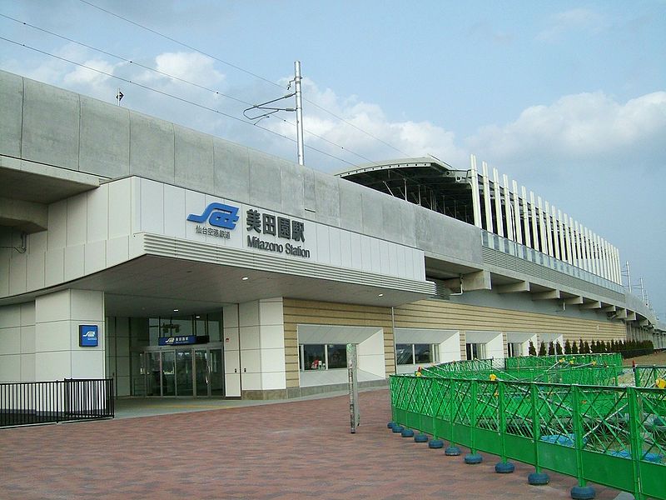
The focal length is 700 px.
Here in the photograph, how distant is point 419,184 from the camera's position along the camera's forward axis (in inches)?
1742

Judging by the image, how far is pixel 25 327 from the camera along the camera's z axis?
2211cm

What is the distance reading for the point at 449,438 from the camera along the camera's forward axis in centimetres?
1134

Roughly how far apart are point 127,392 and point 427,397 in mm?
20879

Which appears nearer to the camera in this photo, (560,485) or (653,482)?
(653,482)

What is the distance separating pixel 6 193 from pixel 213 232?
18.4 ft

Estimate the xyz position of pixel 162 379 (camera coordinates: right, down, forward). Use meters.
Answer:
(-7.30, 5.55, 30.17)

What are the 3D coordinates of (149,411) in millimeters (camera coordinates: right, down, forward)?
(-5728, 5026, 21953)

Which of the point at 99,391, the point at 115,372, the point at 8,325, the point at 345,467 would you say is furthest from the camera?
the point at 115,372

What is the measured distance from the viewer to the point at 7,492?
8.96m

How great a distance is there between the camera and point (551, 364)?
29531 millimetres

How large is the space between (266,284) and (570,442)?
1630 centimetres

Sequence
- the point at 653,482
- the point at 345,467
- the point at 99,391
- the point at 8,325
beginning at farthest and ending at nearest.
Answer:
the point at 8,325 → the point at 99,391 → the point at 345,467 → the point at 653,482

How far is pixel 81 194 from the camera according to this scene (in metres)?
19.1

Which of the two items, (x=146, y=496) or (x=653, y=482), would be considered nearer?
(x=653, y=482)

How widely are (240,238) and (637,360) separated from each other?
124ft

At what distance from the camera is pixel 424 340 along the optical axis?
37.1 metres

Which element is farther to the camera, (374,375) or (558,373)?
(374,375)

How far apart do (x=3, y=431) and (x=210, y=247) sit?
22.0 ft

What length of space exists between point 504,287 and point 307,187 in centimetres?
2349

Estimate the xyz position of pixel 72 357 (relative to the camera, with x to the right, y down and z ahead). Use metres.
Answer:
(-7.15, 2.95, 19.28)

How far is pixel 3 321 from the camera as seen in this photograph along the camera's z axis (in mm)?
22859

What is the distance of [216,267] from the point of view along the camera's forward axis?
1986 cm
